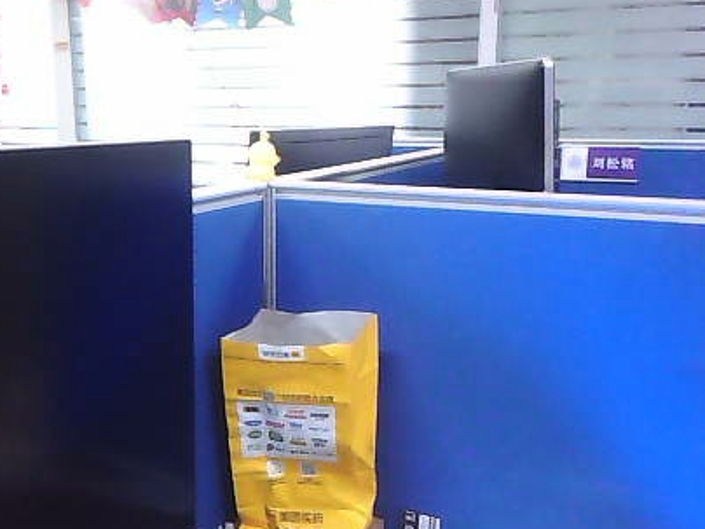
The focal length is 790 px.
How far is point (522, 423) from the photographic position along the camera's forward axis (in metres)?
0.921

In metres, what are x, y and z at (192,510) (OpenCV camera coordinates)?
(-0.139, 0.215, 0.686)

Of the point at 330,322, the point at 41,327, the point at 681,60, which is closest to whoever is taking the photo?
the point at 41,327

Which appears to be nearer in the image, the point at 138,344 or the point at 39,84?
the point at 138,344

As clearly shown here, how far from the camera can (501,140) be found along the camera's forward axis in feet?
3.696

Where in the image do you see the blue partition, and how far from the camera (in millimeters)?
[543,381], 906 millimeters

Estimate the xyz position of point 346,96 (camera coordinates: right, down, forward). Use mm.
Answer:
(-19, -514, 2426)

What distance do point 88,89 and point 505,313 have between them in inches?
88.97

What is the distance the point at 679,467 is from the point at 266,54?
1.950 meters

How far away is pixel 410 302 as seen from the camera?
0.957 meters

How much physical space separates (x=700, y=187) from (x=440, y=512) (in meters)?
1.428

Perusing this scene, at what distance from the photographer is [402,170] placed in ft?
4.097

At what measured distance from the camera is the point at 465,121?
47.11 inches

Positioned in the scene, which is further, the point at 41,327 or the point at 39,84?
the point at 39,84

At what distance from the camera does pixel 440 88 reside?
2327mm

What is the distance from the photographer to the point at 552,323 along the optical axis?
35.19 inches

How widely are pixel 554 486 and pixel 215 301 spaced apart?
0.439 meters

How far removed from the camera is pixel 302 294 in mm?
1018
